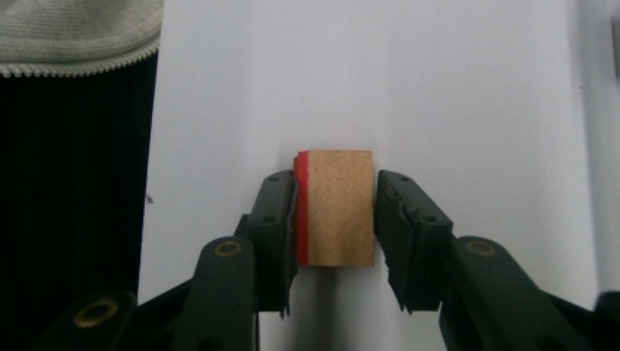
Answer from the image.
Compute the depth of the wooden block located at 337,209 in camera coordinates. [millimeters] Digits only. 87
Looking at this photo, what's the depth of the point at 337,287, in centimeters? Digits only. 11.2
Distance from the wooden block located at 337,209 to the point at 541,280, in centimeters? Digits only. 8.0
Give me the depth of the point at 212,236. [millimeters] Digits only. 116
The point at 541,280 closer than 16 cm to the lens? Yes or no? Yes
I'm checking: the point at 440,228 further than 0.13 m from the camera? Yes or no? No
